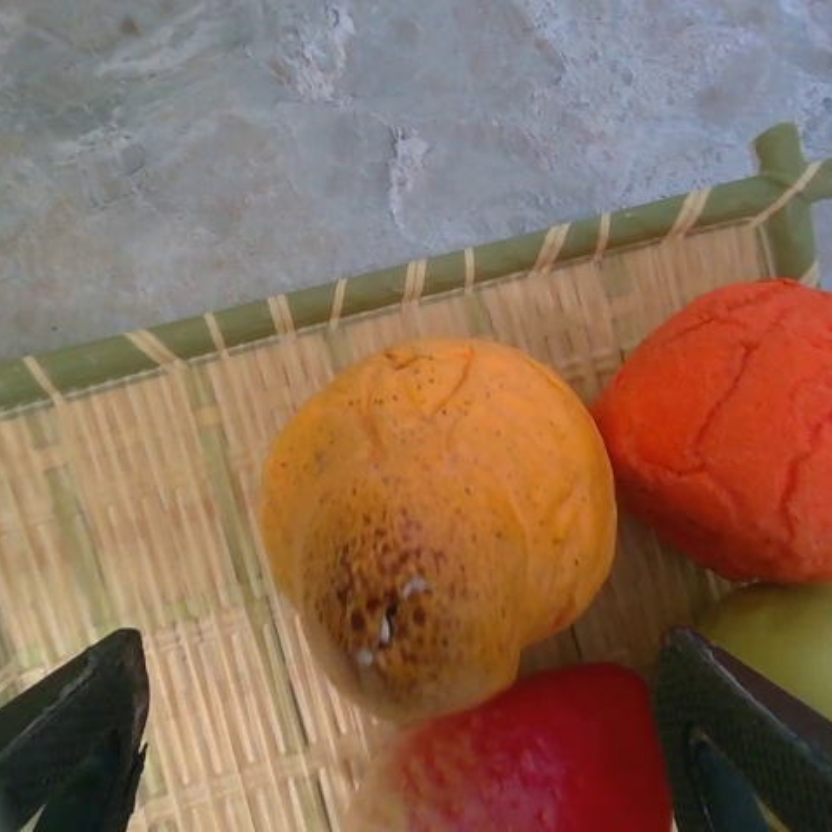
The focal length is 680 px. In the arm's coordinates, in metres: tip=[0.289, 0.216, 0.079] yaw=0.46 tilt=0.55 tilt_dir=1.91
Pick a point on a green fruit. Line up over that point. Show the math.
Green fruit: pixel (824, 668)
Where the gripper would land: (402, 664)
Error right in the image ~ 0.076 m
Error up in the image ~ -0.007 m
Image right, in the arm's axes = (cos(yaw), sin(yaw)) = (cos(0.46), sin(0.46)) = (0.896, 0.444)
Image up, in the arm's axes = (-sin(yaw), cos(yaw)) = (-0.444, 0.896)
Move = error right * image right + error up * image up = 0.076 * (0.896, 0.444) + (-0.007) * (-0.444, 0.896) = (0.071, 0.027) m
New position = tip + move = (0.289, 0.216) + (0.071, 0.027) = (0.360, 0.243) m
Distance to move = sqrt(0.071**2 + 0.027**2) = 0.076 m
Lined up to begin with (within 0.02 m)? 0.076 >= 0.02, so no
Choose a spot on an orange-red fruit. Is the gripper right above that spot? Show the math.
Orange-red fruit: pixel (772, 434)
Where the gripper would land: (402, 664)
Error right in the image ~ 0.063 m
Error up in the image ~ 0.033 m
Image right, in the arm's axes = (cos(yaw), sin(yaw)) = (cos(0.46), sin(0.46)) = (0.896, 0.444)
Image up, in the arm's axes = (-sin(yaw), cos(yaw)) = (-0.444, 0.896)
Move = error right * image right + error up * image up = 0.063 * (0.896, 0.444) + 0.033 * (-0.444, 0.896) = (0.042, 0.058) m
New position = tip + move = (0.289, 0.216) + (0.042, 0.058) = (0.331, 0.274) m
Distance to move = sqrt(0.042**2 + 0.058**2) = 0.072 m
Lined up (within 0.02 m)? 0.072 >= 0.02, so no
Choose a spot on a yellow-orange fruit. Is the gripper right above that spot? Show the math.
Yellow-orange fruit: pixel (434, 520)
Where the gripper would land: (402, 664)
Error right in the image ~ 0.004 m
Error up in the image ~ 0.021 m
Image right, in the arm's axes = (cos(yaw), sin(yaw)) = (cos(0.46), sin(0.46)) = (0.896, 0.444)
Image up, in the arm's axes = (-sin(yaw), cos(yaw)) = (-0.444, 0.896)
Move = error right * image right + error up * image up = 0.004 * (0.896, 0.444) + 0.021 * (-0.444, 0.896) = (-0.006, 0.021) m
New position = tip + move = (0.289, 0.216) + (-0.006, 0.021) = (0.283, 0.237) m
Distance to move = sqrt((-0.006)**2 + 0.021**2) = 0.022 m
Lined up (within 0.02 m)? 0.022 >= 0.02, so no
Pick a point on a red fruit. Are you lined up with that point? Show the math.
Red fruit: pixel (520, 772)
Where the gripper would land: (402, 664)
Error right in the image ~ 0.024 m
Error up in the image ~ -0.028 m
Image right, in the arm's axes = (cos(yaw), sin(yaw)) = (cos(0.46), sin(0.46)) = (0.896, 0.444)
Image up, in the arm's axes = (-sin(yaw), cos(yaw)) = (-0.444, 0.896)
Move = error right * image right + error up * image up = 0.024 * (0.896, 0.444) + (-0.028) * (-0.444, 0.896) = (0.034, -0.014) m
New position = tip + move = (0.289, 0.216) + (0.034, -0.014) = (0.323, 0.202) m
Distance to move = sqrt(0.034**2 + (-0.014)**2) = 0.037 m
Lined up (within 0.02 m)? 0.037 >= 0.02, so no
